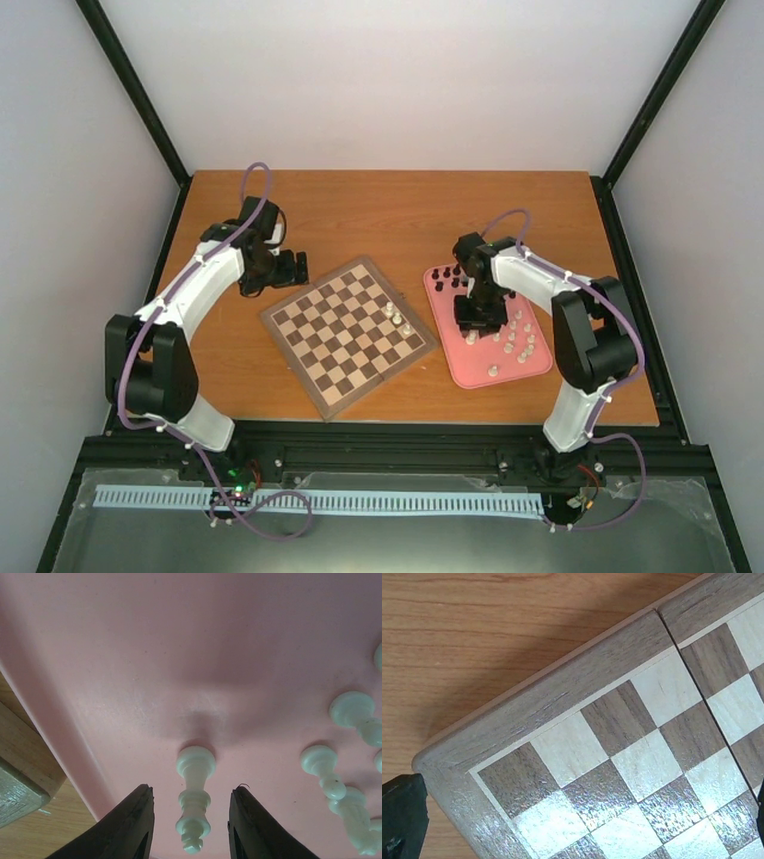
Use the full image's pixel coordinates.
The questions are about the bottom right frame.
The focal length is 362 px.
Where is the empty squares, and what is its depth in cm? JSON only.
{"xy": [668, 748], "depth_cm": 19.1}
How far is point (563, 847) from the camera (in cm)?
19.0
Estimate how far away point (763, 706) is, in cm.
19.7
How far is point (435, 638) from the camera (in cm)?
19.0
